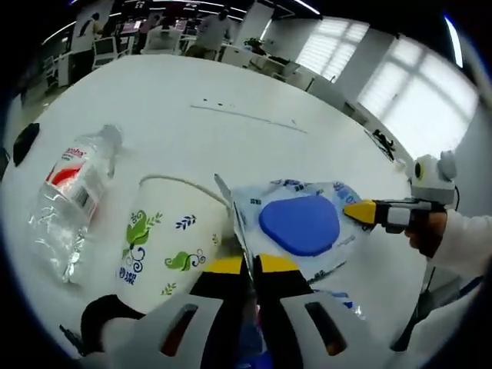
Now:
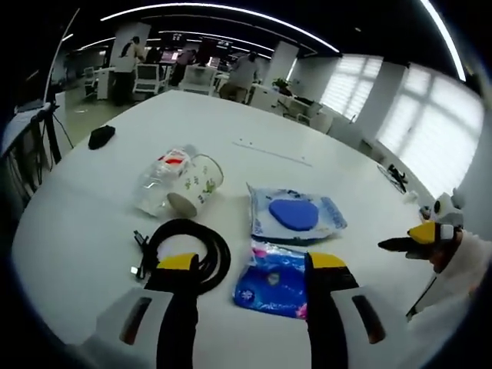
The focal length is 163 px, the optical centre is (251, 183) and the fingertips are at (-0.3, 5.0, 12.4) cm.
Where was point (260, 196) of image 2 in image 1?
[244, 202]
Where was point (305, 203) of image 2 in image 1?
[314, 200]
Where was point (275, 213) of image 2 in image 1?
[272, 232]
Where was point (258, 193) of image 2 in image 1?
[236, 199]
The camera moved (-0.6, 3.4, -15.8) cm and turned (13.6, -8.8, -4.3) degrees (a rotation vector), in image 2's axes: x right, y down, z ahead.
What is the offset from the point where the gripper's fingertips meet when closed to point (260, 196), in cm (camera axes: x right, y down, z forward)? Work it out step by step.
Same point in image 1: (244, 202)
Lens distortion: small
With the camera's turn undone = (244, 202) rotated by (-13.6, 8.8, 4.3) degrees = (267, 244)
Disparity in y = 244 - 196 = 48 px
Pixels from centre = 244 - 183 = 61 px
Depth = (focal length × move down - pixels from centre × move ahead) / disparity = (163 × 3.4 - 61 × (-15.8)) / 48 = (554.2 - (-963.8)) / 48 = 1518 / 48 = 31.6 cm
Right of the camera = (x - centre x) × depth / focal length = (260 - 251) × 31.6 / 163 = 1.7 cm
Down from the camera = (y - centre y) × depth / focal length = (196 - 183) × 31.6 / 163 = 2.5 cm
From the fingertips = (right, down, depth) - fingertips = (1.7, 2.5, 31.6) - (-0.3, 5.0, 12.4) = (2.0, -2.5, 19.2) cm
Would closing now pinch that exact spot? no
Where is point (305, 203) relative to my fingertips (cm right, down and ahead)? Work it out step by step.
Same point in image 1: (314, 200)
Lens distortion: small
With the camera's turn undone = (314, 200) rotated by (-13.6, 8.8, 4.3) degrees = (347, 251)
Disparity in y = 251 - 203 = 48 px
Pixels from centre = 251 - 183 = 68 px
Depth = (focal length × move down - pixels from centre × move ahead) / disparity = (163 × 3.4 - 68 × (-15.8)) / 48 = (554.2 - (-1074.4)) / 48 = 1628.6 / 48 = 33.9 cm
Right of the camera ≈ 11.7 cm
Down from the camera ≈ 4.3 cm
From the fingertips = (right, down, depth) - fingertips = (11.7, 4.3, 33.9) - (-0.3, 5.0, 12.4) = (12.0, -0.7, 21.5) cm
Would closing now pinch that exact spot? no
